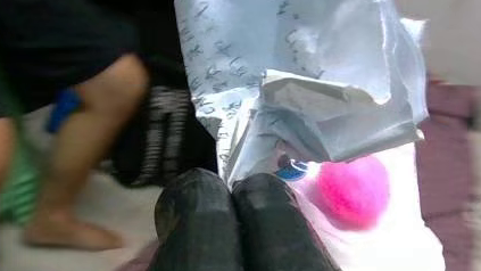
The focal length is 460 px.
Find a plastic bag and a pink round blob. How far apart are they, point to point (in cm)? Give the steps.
Plastic bag: pixel (304, 60), depth ≈ 12.5 cm
Pink round blob: pixel (349, 191), depth ≈ 12.4 cm
Offset across the image ≈ 3.8 cm
Depth offset = 12.5 − 12.4 = 0.1 cm
Straight-line distance = √(offset across the image² + depth offset²) = √(3.8² + 0.1²) = 3.8 cm
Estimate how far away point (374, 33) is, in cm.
11.0
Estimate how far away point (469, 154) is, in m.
0.993
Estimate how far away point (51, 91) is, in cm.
86.5
